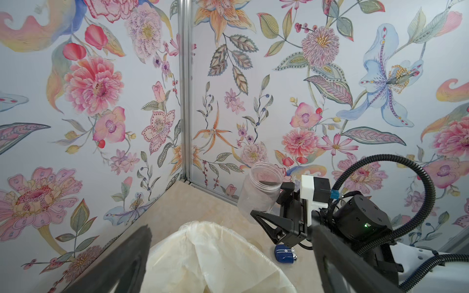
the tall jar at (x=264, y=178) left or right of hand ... right
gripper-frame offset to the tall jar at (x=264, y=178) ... right 2.6 inches; down 4.9 inches; forward 8.1 inches
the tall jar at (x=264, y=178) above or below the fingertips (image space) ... above
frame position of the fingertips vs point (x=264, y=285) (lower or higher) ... higher
